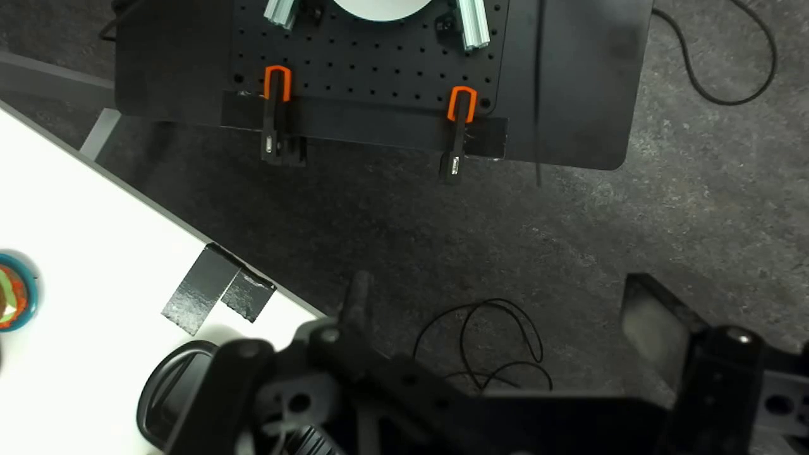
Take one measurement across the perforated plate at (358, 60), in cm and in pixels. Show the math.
Real size ~ 30.1 cm
Edge pixels: (232, 37), (500, 58)
Size in the image = sqrt((500 - 232)**2 + (58 - 37)**2) = 269 px
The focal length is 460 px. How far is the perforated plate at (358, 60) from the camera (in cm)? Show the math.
Depth = focal length * real size / size in the image = 460 * 30.1 / 269 = 51.5 cm
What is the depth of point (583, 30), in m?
0.512
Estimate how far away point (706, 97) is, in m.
1.255
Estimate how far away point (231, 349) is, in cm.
10.7
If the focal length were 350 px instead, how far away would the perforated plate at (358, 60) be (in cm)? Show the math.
Depth = focal length * real size / size in the image = 350 * 30.1 / 269 = 39.2 cm
